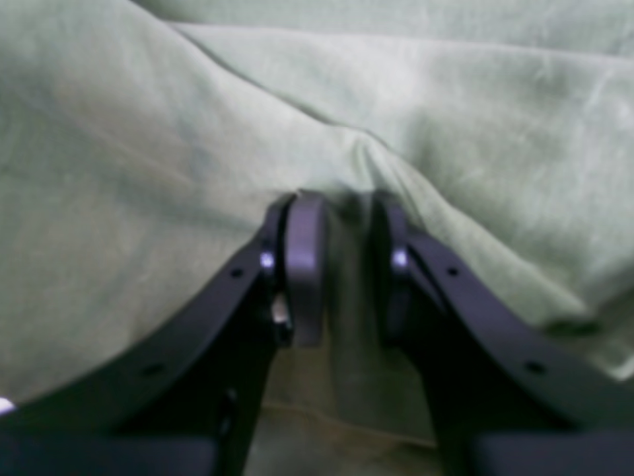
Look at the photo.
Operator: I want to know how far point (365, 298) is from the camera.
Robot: around 4.3 inches
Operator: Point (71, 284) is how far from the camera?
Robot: around 4.9 inches
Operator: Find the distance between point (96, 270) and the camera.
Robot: around 4.9 inches
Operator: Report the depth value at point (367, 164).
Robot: around 4.3 inches
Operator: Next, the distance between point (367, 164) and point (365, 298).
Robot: around 1.6 inches
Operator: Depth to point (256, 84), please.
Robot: around 4.6 inches
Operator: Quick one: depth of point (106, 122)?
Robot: around 4.8 inches
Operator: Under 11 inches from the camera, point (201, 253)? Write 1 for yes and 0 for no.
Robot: 1
